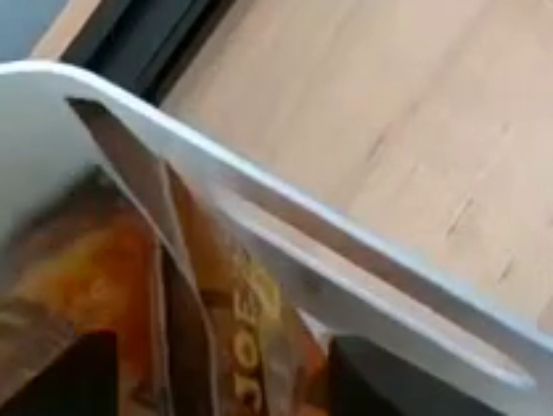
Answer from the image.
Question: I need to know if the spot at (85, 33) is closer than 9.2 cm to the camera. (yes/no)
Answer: no

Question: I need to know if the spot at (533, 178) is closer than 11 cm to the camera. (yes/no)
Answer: no

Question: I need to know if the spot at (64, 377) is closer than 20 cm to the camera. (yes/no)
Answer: yes

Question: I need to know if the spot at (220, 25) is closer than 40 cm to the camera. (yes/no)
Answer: yes

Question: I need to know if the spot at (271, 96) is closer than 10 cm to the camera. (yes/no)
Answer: no

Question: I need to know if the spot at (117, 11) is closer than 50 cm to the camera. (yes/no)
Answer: yes

